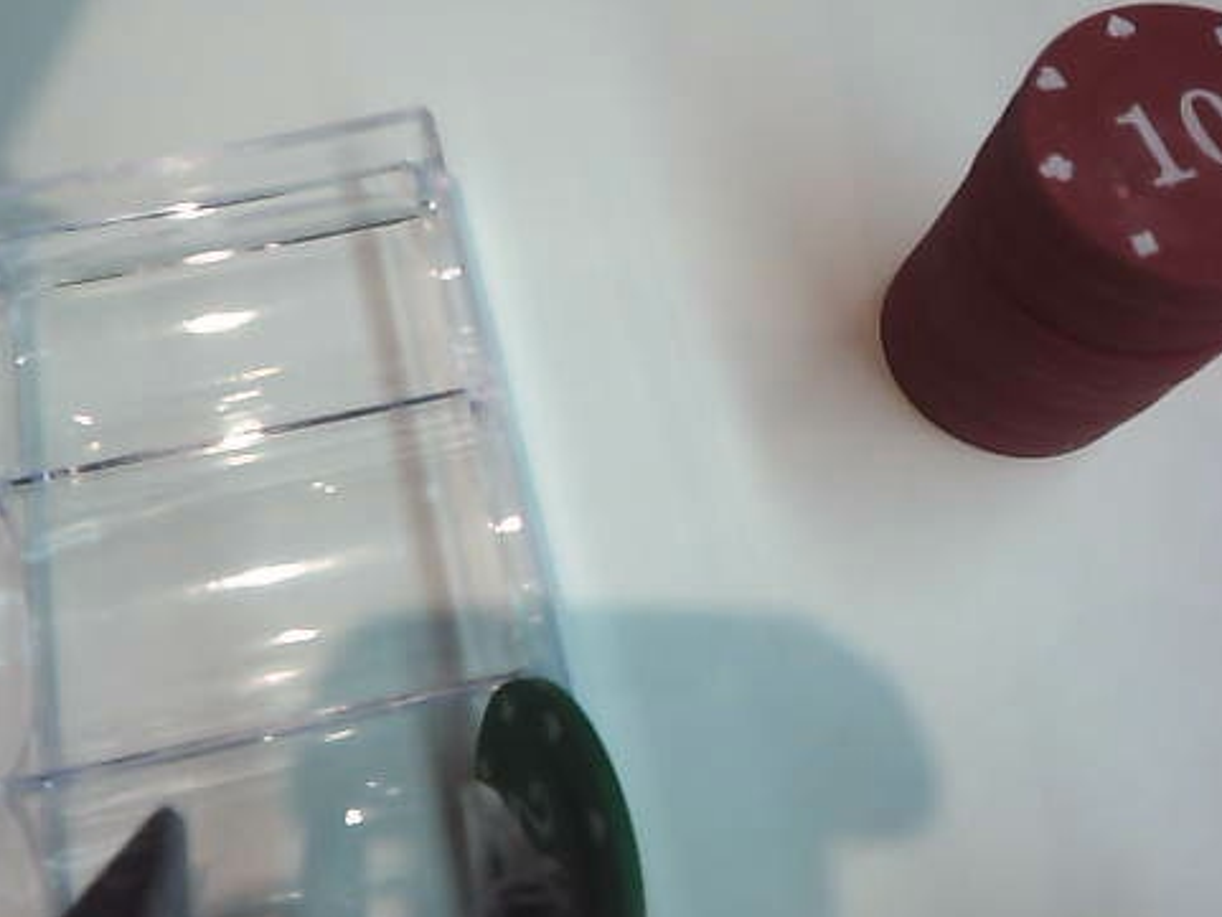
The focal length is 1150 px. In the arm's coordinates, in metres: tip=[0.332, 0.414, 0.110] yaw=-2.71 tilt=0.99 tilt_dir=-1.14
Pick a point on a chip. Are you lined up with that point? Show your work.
Chip: pixel (560, 816)
Where the gripper would land if lowered straight down: (374, 841)
Error right in the picture ~ 0.022 m
Error up in the picture ~ 0.002 m
Picture right, in the arm's axes = (cos(yaw), sin(yaw)) = (cos(-2.71), sin(-2.71)) = (-0.908, -0.418)
Picture up, in the arm's axes = (-sin(yaw), cos(yaw)) = (0.418, -0.908)
Move = error right * picture right + error up * picture up = 0.022 * (-0.908, -0.418) + 0.002 * (0.418, -0.908) = (-0.019, -0.011) m
Target = tip + move = (0.332, 0.414) + (-0.019, -0.011) = (0.313, 0.403) m
Length of the move = sqrt((-0.019)**2 + (-0.011)**2) = 0.022 m
Lined up (within 0.02 m)? 0.022 >= 0.02, so no
